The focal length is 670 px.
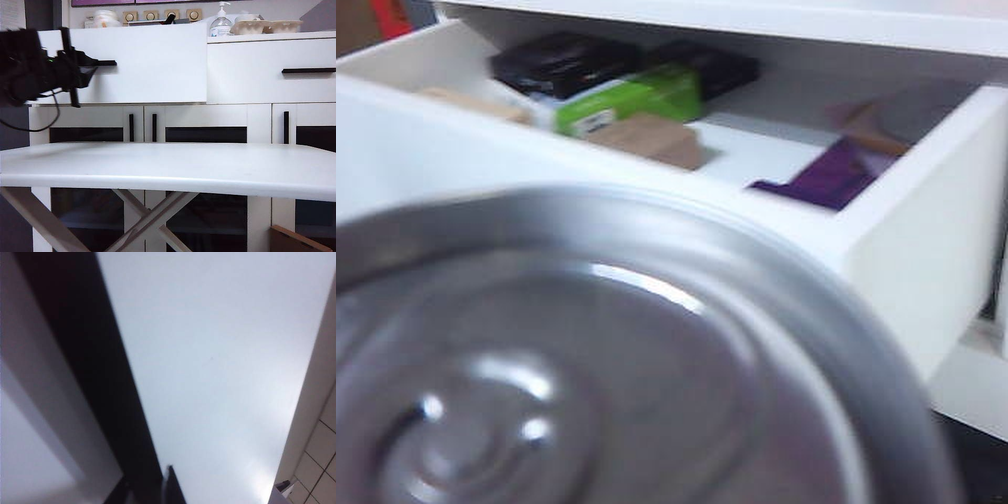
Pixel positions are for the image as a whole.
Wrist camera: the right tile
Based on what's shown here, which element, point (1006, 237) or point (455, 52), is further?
point (455, 52)

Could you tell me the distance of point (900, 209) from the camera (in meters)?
0.286

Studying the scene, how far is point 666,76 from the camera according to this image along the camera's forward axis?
0.598 metres

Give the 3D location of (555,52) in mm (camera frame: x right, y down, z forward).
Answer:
(-112, -192, 646)

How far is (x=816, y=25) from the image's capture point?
0.390 m

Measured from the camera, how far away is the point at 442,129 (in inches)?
16.16

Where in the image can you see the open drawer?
[631,174]

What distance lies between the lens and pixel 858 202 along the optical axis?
285mm

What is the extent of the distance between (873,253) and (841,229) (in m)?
0.019

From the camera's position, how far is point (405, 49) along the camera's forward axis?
2.065 feet

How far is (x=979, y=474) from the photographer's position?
496 mm

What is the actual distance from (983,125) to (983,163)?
0.83 inches

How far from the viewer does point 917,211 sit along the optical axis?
30.0 centimetres

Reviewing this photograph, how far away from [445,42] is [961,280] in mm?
522

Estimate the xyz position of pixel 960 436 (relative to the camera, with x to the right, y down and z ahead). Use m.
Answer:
(0.208, 0.133, 0.490)

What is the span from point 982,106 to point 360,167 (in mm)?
424

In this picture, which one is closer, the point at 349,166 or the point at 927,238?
the point at 927,238
